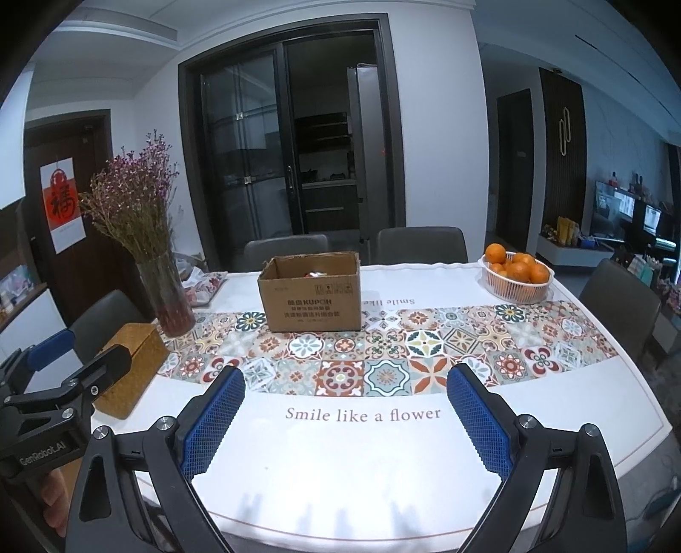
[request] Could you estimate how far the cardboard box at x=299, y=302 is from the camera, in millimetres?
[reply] That's 600 mm.
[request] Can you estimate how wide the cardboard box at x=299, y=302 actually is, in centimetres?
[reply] Just about 23.1 cm.
